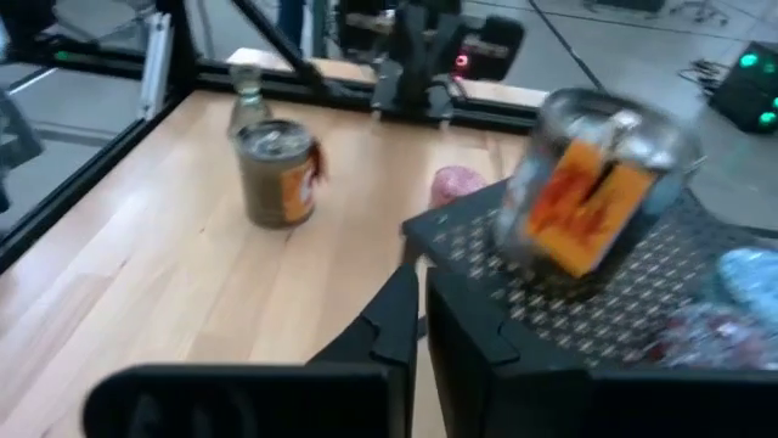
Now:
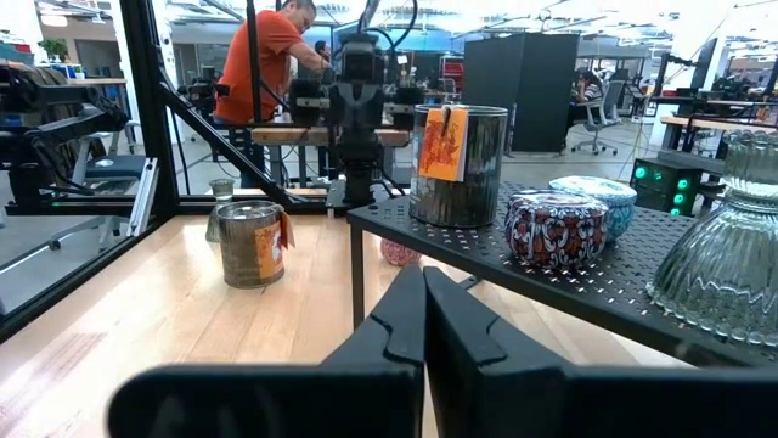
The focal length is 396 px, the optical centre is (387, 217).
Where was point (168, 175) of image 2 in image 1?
[185, 35]
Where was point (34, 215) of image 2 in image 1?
[35, 64]
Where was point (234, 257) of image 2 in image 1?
[255, 195]
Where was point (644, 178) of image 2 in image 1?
[751, 67]
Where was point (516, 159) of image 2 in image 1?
[598, 16]
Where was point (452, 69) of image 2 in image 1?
out of view
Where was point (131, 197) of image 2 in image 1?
[143, 59]
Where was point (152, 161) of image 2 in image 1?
[164, 18]
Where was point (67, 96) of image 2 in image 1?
out of view
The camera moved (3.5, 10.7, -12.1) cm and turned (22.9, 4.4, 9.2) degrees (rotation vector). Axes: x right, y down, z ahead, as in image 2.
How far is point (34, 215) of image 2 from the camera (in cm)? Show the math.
Match in image 1: (35, 64)
Lens distortion: small
Corrected for the turn = (35, 64) rotated by (-22.9, -4.4, -9.2) degrees = (-14, 285)
Disparity in y = 285 - 215 = 70 px
Pixels from centre = 285 - 217 = 68 px
Depth = (focal length · move down - pixels from centre · move ahead) / disparity = (396 · 10.7 - 68 · (-12.1)) / 70 = (4237.2 - (-822.8)) / 70 = 5060 / 70 = 72.3 cm
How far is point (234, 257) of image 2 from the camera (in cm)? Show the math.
Match in image 1: (255, 195)
Lens distortion: small
Corrected for the turn = (255, 195) rotated by (-22.9, -4.4, -9.2) degrees = (220, 388)
Disparity in y = 388 - 257 = 131 px
Pixels from centre = 388 - 217 = 171 px
Depth = (focal length · move down - pixels from centre · move ahead) / disparity = (396 · 10.7 - 171 · (-12.1)) / 131 = (4237.2 - (-2069.1)) / 131 = 6306.3 / 131 = 48.1 cm
